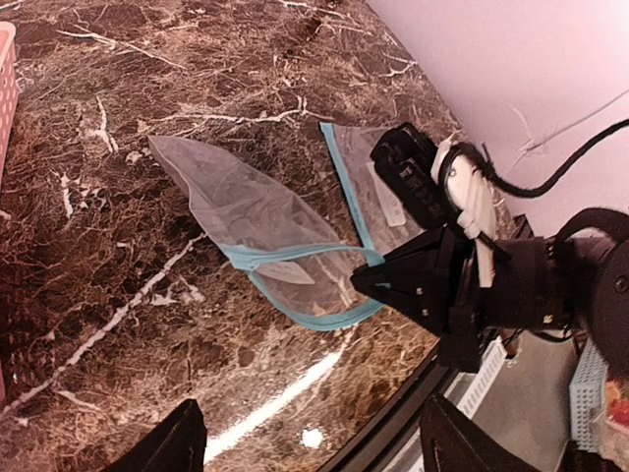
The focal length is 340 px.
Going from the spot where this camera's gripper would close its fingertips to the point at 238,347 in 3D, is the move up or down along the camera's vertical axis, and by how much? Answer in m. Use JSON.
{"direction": "down", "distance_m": 0.037}

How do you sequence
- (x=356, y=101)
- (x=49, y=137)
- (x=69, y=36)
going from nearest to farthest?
(x=49, y=137), (x=69, y=36), (x=356, y=101)

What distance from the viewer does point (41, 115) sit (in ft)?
0.76

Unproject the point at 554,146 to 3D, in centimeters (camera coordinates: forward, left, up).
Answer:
(55.4, -52.0, 19.0)

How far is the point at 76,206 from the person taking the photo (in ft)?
0.76

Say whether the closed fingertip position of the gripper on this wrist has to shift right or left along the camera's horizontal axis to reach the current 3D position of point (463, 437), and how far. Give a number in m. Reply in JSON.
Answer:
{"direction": "right", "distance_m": 0.035}

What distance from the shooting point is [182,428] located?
7.6 centimetres

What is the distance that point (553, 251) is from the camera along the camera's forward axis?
0.16 meters

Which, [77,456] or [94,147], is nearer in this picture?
[77,456]

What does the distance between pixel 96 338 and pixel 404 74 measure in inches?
24.87

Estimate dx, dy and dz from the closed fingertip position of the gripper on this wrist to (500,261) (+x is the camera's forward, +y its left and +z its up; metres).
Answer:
(0.078, -0.108, 0.040)

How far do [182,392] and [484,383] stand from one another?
0.40 meters

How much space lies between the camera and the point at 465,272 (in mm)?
175

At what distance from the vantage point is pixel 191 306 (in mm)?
258

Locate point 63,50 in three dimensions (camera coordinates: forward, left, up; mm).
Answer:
(258, 261, 201)

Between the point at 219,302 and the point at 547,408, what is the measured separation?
650 mm

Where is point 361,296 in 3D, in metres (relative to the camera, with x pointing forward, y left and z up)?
(0.346, -0.058, -0.062)

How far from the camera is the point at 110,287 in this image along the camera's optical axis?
23.0 centimetres

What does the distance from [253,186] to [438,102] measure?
0.48 metres

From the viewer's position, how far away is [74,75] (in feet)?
0.85

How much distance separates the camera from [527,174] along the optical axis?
627 mm

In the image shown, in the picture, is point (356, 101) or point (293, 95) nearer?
point (293, 95)

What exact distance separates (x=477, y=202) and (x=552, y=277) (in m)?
0.06

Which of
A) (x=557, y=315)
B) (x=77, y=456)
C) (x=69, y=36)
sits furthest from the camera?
(x=69, y=36)

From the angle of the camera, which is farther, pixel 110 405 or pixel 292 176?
pixel 292 176

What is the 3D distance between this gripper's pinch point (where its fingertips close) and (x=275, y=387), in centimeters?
19.4

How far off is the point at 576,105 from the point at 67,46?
0.83 meters
